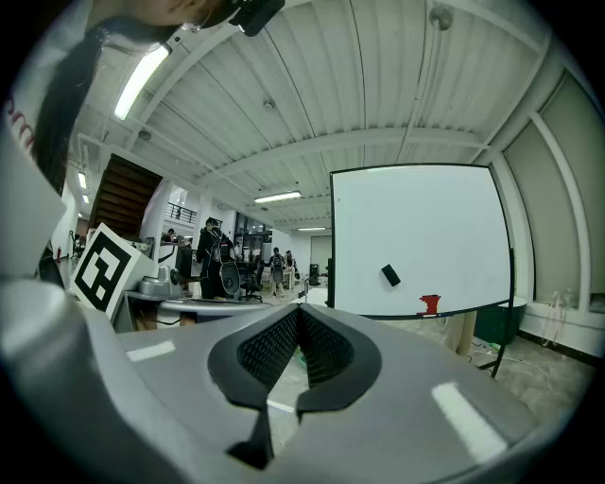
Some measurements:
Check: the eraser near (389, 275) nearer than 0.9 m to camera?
Yep.
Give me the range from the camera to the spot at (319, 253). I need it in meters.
Around 3.85 m.
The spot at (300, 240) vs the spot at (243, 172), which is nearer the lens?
The spot at (243, 172).
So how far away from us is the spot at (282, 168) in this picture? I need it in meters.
Around 2.54 m.
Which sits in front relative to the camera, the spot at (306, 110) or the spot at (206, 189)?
The spot at (306, 110).
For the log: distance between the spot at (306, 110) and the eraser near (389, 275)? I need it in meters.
Around 1.89 m.
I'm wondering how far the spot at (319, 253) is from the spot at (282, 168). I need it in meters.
Around 2.34 m.
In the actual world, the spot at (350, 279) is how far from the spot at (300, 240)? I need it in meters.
Around 3.19 m.
